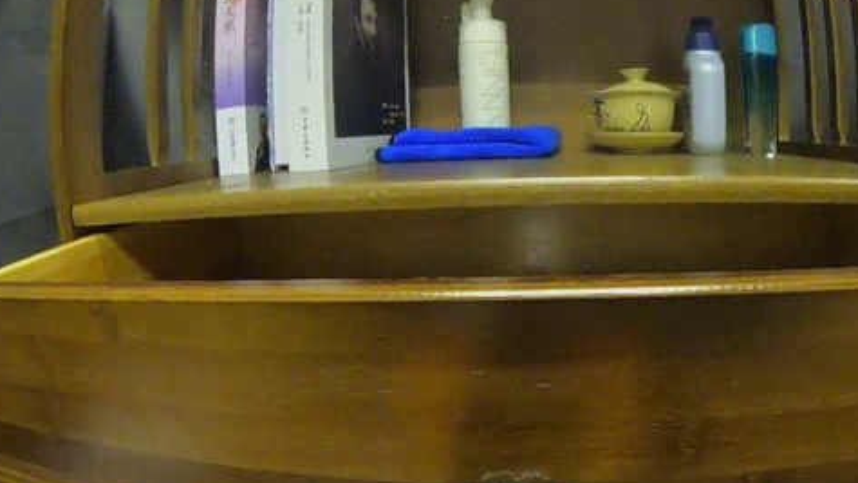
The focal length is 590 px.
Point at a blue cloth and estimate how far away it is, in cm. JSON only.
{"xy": [481, 142], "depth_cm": 45.6}
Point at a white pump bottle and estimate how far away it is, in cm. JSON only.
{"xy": [481, 29], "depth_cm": 47.4}
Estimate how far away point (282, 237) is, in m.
0.40
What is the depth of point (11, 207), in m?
0.67
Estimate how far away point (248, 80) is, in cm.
42.8
